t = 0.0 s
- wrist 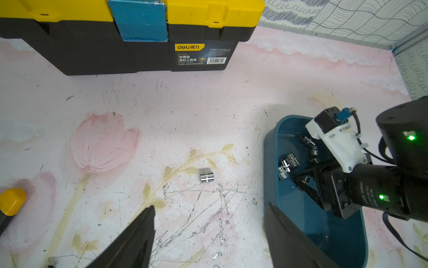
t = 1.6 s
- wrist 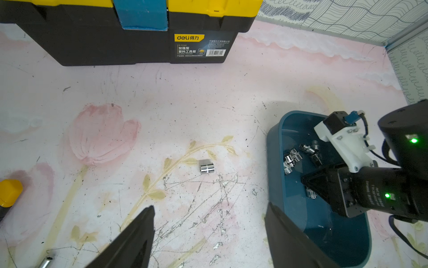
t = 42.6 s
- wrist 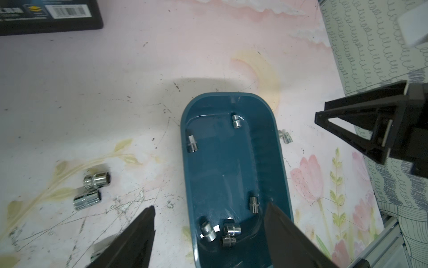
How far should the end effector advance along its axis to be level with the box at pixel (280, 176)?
Roughly 13.2 cm.

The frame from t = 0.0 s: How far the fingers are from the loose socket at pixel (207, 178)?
Approximately 18.4 cm.

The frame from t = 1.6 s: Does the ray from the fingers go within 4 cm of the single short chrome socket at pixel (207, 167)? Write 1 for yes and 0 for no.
0

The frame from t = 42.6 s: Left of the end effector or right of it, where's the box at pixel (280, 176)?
I'd say right.

